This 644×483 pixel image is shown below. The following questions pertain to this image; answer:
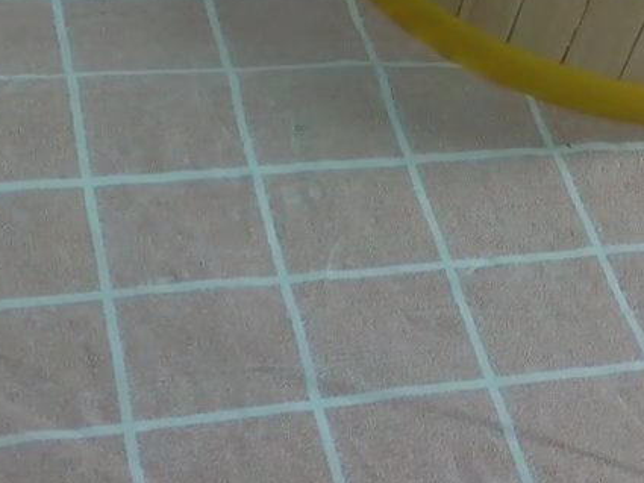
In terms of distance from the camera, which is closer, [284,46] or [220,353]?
[220,353]

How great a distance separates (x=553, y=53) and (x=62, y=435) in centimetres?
20.3

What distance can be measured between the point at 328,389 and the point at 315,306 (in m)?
0.03

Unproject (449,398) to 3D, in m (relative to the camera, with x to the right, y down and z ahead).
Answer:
(0.034, 0.042, 0.371)

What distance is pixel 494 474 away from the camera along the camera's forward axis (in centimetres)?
35.9

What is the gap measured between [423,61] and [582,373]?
0.13 m

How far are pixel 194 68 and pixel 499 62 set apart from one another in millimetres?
101

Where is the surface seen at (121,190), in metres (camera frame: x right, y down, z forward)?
(-0.058, -0.015, 0.394)

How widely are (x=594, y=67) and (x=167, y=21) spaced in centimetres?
14.0

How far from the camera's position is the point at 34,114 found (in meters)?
0.41

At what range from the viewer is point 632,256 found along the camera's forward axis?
1.375 feet

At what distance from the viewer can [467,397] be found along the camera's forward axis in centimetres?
37.3

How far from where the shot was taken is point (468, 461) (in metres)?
0.36

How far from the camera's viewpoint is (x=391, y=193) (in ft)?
1.36

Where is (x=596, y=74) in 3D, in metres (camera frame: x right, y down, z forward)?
(0.089, -0.054, 0.443)

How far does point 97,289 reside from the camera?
37.0 cm

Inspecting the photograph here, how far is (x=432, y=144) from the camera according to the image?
1.418 feet

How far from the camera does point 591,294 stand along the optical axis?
0.41 metres

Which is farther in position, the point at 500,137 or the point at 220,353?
the point at 500,137

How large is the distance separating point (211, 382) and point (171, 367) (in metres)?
0.01
